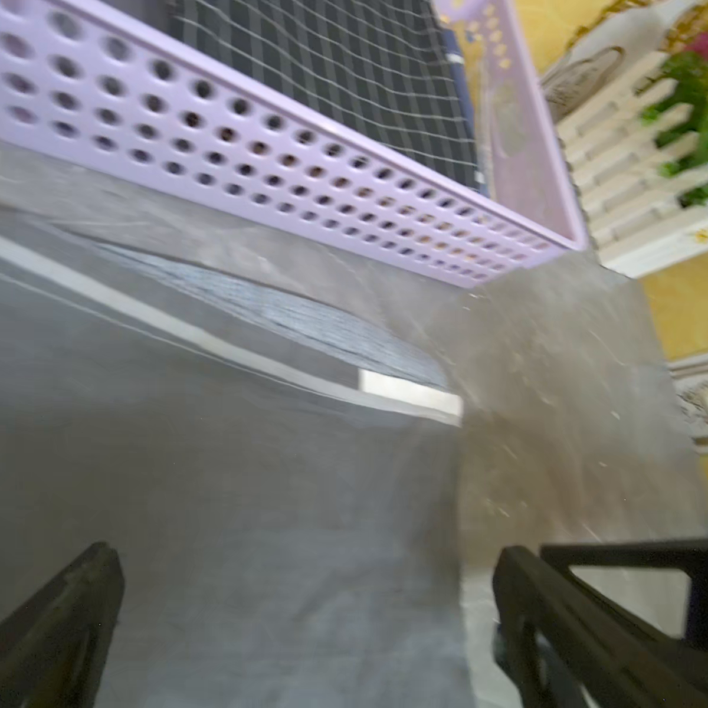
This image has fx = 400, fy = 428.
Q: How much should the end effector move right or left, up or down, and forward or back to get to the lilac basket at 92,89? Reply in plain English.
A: The lilac basket at 92,89 is 77 mm to the left, 100 mm up and 106 mm forward.
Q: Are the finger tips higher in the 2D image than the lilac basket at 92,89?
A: No.
